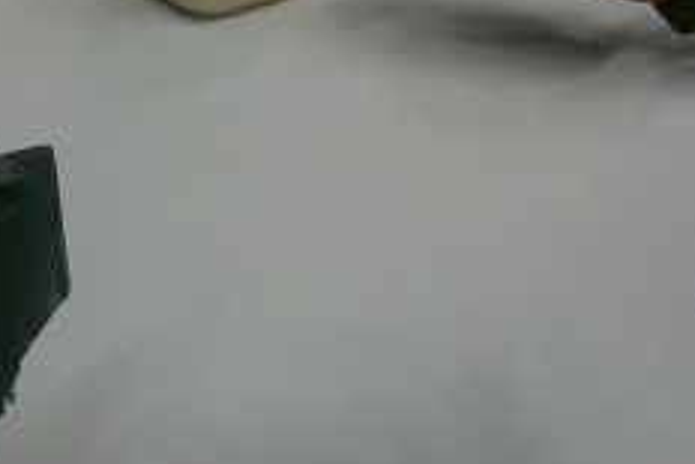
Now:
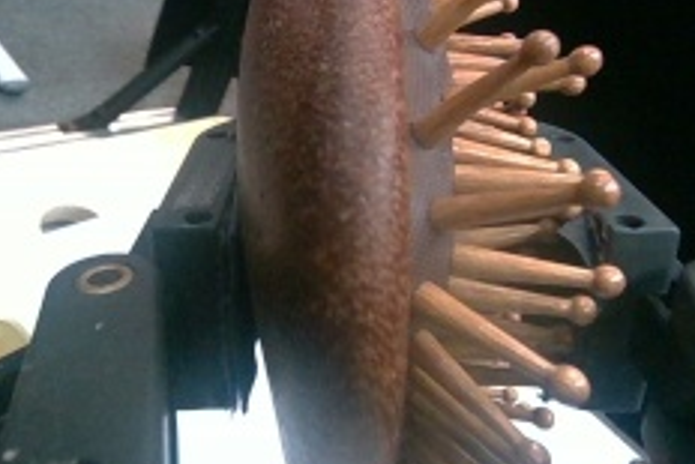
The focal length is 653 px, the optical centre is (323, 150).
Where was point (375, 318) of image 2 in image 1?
moved
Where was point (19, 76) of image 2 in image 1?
out of view
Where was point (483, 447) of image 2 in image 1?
moved
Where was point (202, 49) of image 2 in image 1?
out of view
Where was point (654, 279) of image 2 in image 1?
on the gripper
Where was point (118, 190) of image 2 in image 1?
out of view
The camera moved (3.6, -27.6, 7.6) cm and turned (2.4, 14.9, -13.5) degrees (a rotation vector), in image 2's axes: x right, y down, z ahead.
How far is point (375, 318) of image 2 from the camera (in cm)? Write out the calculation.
In image 1: it moved, so can't triangulate
Estimated depth ≈ 6.8 cm
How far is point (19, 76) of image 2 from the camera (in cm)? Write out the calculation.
In image 1: out of view, so can't triangulate
Estimated depth ≈ 150.3 cm
